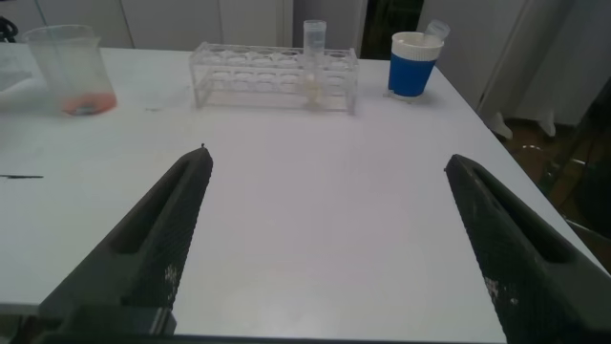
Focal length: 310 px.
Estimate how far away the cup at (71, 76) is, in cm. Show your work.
True size ≈ 11.9 cm
Opposite edges: (58, 26), (82, 114)
Size in pixels = √((82 − 58)² + (114 − 26)²) = 91 px
Depth = focal length × true size / size in pixels = 310 × 11.9 / 91 = 40.5 cm
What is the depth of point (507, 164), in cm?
37.8
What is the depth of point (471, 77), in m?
1.50
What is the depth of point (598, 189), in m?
1.24
